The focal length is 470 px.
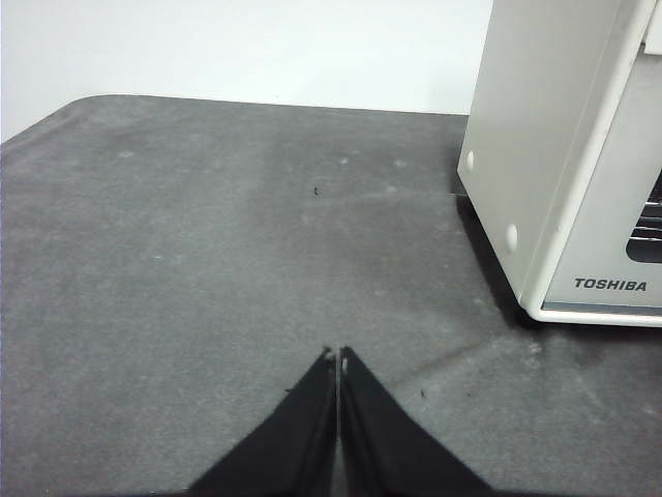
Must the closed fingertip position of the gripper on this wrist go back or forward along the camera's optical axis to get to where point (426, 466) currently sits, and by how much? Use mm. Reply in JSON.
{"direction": "back", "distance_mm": 53}

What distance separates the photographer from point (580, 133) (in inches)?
8.76

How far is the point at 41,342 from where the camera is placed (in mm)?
280

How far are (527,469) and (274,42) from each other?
0.59 metres

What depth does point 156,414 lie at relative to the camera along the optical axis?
0.795 ft

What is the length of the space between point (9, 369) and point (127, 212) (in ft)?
0.58

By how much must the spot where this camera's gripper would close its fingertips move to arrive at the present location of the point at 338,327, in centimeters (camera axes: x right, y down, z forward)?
(-0.1, 2.1, 17.9)

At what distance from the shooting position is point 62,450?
223 millimetres

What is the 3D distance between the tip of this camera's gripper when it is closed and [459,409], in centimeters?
15.5

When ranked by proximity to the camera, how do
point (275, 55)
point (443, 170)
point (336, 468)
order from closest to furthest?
1. point (336, 468)
2. point (443, 170)
3. point (275, 55)

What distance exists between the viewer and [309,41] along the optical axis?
0.64 metres

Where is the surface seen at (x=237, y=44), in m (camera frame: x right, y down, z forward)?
(-0.138, -0.278, 0.641)

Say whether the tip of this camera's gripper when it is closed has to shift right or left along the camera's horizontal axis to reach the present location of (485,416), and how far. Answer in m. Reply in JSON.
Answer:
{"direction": "right", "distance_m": 0.077}

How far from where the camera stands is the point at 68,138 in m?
0.55

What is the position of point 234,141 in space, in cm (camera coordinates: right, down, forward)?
(-12.6, -13.0, 56.7)

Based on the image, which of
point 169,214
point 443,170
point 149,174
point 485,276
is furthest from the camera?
point 443,170

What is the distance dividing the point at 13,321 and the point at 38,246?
0.09 m

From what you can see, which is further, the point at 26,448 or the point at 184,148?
the point at 184,148

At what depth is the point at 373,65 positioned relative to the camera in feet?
2.15

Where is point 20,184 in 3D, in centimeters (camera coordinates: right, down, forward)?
(-30.2, -6.1, 44.8)

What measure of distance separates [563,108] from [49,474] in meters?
0.30

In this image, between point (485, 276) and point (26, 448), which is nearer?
point (26, 448)

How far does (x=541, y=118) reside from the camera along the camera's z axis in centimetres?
26.4

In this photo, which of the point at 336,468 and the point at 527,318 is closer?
the point at 336,468

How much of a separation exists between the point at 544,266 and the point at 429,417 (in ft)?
0.34

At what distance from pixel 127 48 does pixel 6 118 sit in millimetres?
228

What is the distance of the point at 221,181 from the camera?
47.1 cm
